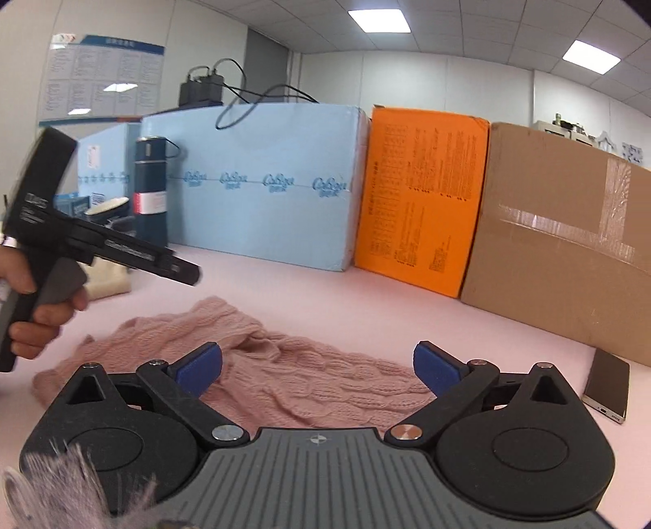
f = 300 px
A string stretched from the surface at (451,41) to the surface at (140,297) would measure 157.5 inches.
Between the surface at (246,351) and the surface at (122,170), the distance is 24.8 inches.
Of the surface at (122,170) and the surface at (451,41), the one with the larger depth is the surface at (451,41).
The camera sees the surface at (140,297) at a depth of 14.4 inches.
